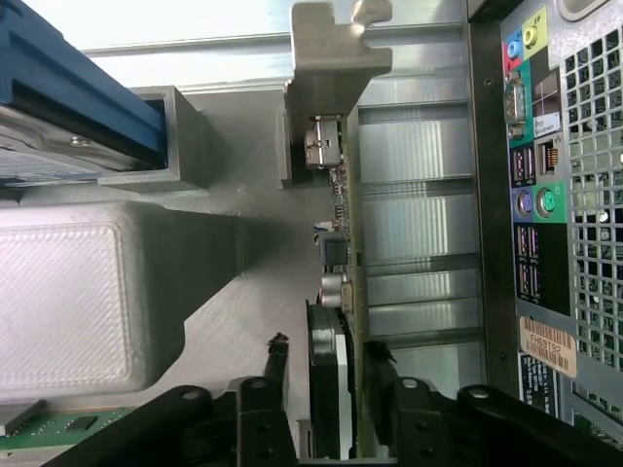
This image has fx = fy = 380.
what is distance of point (594, 407) to the camera

0.158 m

Estimate the true distance between point (593, 151) and the gpu at (331, 380).

0.117 m

Is point (488, 159) in front of point (531, 442), as seen from the camera?

No

Which of the gpu at (331, 380) and point (423, 451) is the camera farther from?

The gpu at (331, 380)

is point (246, 285) more distant from the lens than point (593, 151)

Yes

What's the camera's distance to point (515, 40)?

0.167 m

Measure how far point (531, 442) and point (246, 285) are from each other.

0.139 m

Based on this photo, what's the distance between point (488, 159) and point (515, 40)?

0.052 m

